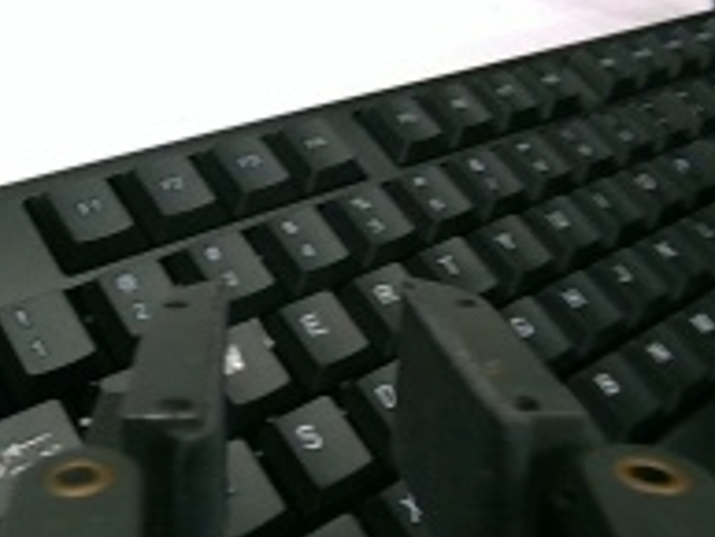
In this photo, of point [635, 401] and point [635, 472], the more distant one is point [635, 401].
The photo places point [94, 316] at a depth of 139mm.
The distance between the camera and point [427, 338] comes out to 91mm.
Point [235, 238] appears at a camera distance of 157mm.
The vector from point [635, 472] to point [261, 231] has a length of 106mm.
